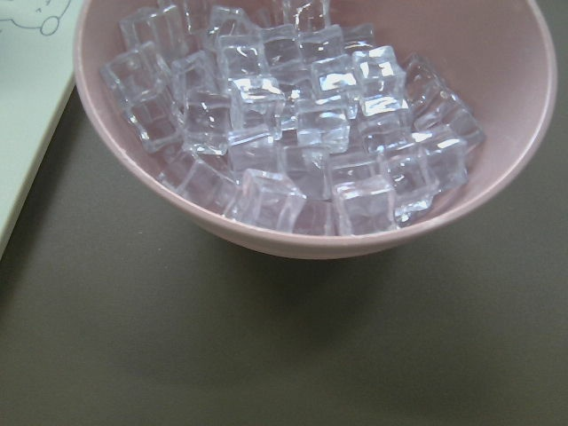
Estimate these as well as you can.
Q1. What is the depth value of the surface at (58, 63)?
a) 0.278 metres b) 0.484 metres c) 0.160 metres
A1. a)

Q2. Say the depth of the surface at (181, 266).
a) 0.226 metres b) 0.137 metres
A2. a)

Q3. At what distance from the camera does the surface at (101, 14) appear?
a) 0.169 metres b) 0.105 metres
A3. a)

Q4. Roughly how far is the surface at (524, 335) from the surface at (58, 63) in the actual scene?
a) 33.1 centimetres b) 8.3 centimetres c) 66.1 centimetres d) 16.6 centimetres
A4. a)

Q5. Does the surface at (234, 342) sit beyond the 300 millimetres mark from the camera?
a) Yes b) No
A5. b)

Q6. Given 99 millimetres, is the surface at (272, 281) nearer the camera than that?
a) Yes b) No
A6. b)

